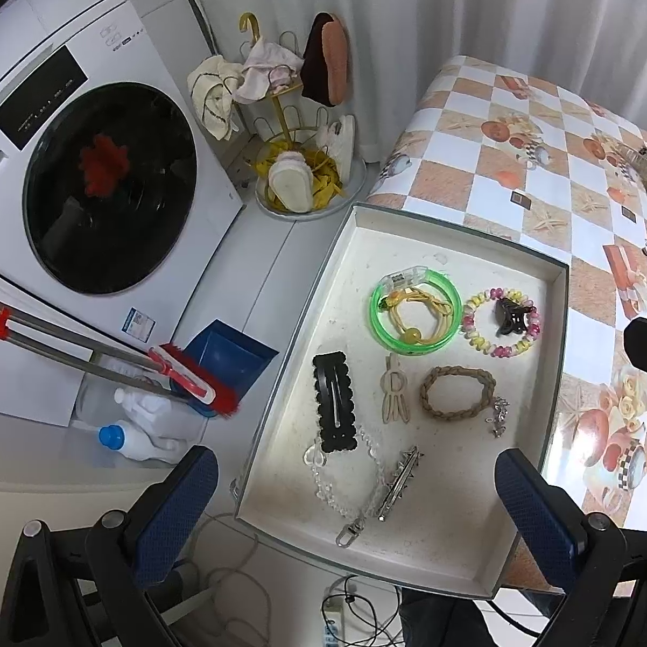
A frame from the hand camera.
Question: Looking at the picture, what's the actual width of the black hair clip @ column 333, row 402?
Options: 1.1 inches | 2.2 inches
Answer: 1.1 inches

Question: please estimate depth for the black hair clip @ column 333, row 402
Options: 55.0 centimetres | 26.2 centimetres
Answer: 26.2 centimetres

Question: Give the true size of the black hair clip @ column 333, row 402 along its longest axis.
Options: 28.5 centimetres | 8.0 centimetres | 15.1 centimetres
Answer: 8.0 centimetres

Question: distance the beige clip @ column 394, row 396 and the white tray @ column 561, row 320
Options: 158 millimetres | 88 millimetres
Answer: 158 millimetres

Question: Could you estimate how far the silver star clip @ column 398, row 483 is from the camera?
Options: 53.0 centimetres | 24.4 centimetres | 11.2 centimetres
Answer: 24.4 centimetres

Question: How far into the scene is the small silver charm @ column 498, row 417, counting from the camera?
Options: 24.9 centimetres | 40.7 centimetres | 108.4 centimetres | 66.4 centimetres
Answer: 24.9 centimetres

